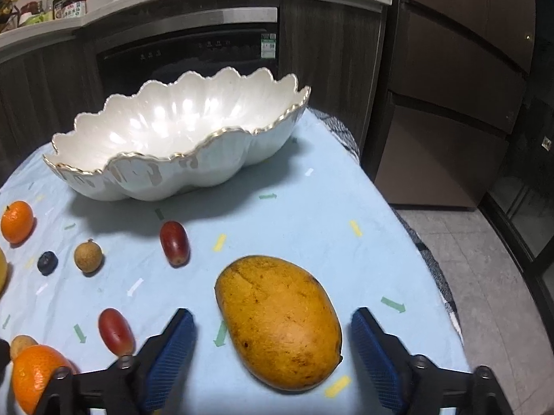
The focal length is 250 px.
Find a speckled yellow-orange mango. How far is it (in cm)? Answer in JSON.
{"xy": [279, 315], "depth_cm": 9.3}
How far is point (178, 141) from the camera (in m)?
0.273
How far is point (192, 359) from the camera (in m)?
0.111
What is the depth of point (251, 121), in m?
0.284
